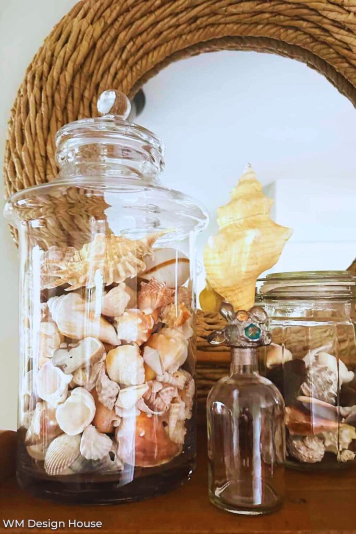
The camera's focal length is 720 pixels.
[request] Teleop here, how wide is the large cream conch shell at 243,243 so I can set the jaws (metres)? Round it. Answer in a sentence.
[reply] For the large cream conch shell at 243,243, the width is 0.08m.
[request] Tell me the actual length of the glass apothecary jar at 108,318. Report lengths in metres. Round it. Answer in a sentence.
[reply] The longest side of the glass apothecary jar at 108,318 is approximately 0.35m.
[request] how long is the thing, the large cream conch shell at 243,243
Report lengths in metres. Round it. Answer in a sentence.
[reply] At full length, the large cream conch shell at 243,243 measures close to 0.15m.
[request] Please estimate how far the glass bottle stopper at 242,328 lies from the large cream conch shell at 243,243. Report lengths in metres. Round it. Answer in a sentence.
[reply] Taking depth into account, the glass bottle stopper at 242,328 and the large cream conch shell at 243,243 are 0.16m apart.
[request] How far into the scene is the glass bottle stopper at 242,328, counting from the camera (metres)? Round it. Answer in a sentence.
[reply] In camera coordinates, the glass bottle stopper at 242,328 has a depth of 0.60m.
